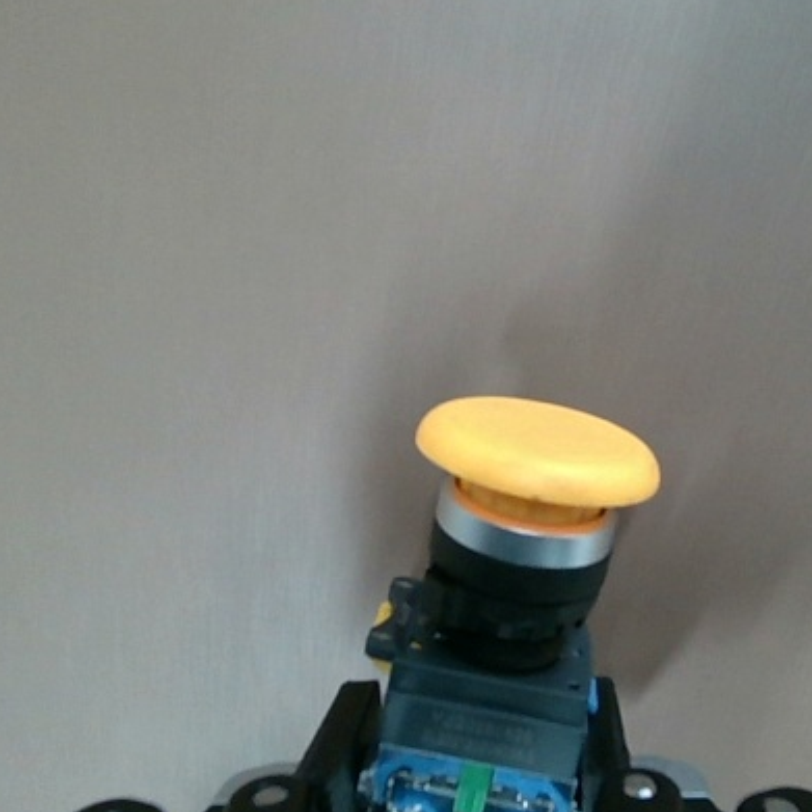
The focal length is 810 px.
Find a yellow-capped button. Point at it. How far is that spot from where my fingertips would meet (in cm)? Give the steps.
Where the fingertips would meet: pixel (477, 724), depth ≈ 16.4 cm
Yellow-capped button: pixel (513, 451), depth ≈ 11.9 cm
Forward = object depth - fingertip depth = 11.9 - 16.4 = -4.5 cm
Right of the fingertips ≈ 0.8 cm
Down from the fingertips ≈ -5.8 cm
Distance = sqrt(forward^2 + right^2 + down^2) = sqrt((-4.5)^2 + 0.8^2 + (-5.8)^2) = 7.4 cm
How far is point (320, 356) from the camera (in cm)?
15.9
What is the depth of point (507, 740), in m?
0.121
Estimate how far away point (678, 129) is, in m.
0.148
